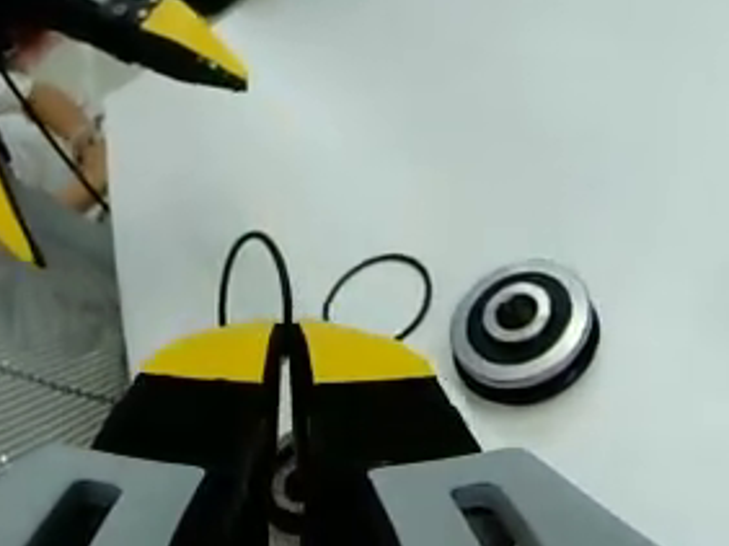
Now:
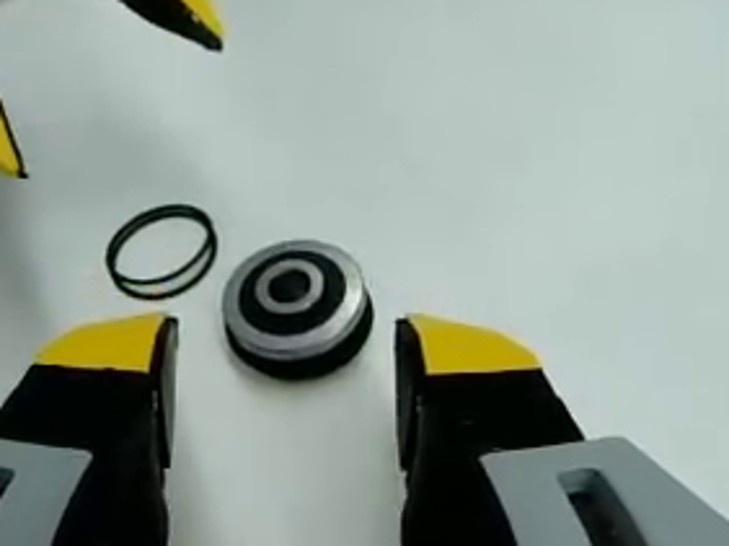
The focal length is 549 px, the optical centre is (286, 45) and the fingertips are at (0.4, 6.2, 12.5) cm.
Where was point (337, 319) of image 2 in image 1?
[567, 339]
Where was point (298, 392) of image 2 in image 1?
[531, 417]
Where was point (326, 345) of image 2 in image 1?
[558, 367]
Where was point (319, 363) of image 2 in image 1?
[550, 386]
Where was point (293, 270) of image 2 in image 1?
[518, 295]
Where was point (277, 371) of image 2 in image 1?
[510, 398]
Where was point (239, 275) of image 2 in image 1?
[463, 307]
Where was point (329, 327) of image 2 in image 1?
[560, 348]
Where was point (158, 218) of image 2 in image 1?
[363, 268]
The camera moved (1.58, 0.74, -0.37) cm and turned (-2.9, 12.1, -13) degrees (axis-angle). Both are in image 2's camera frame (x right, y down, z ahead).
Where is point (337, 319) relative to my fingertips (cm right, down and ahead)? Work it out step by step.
Match in image 1: (567, 339)
Lens distortion: too large to triangulate
Depth by eye ≈ 13.3 cm
Right of the camera ≈ 1.4 cm
Down from the camera ≈ 7.3 cm
Offset = (right, down, depth) − fingertips = (1.4, 7.3, 13.3) − (0.4, 6.2, 12.5) = (1.0, 1.1, 0.8) cm
Would the fingertips close on that exact spot? maybe
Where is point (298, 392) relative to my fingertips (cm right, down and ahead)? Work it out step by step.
Match in image 1: (531, 417)
Lens distortion: too large to triangulate
Depth by eye ≈ 13.2 cm
Right of the camera ≈ 0.3 cm
Down from the camera ≈ 9.7 cm
Offset = (right, down, depth) − fingertips = (0.3, 9.7, 13.2) − (0.4, 6.2, 12.5) = (-0.1, 3.5, 0.7) cm
Would the fingertips close on that exact spot? no
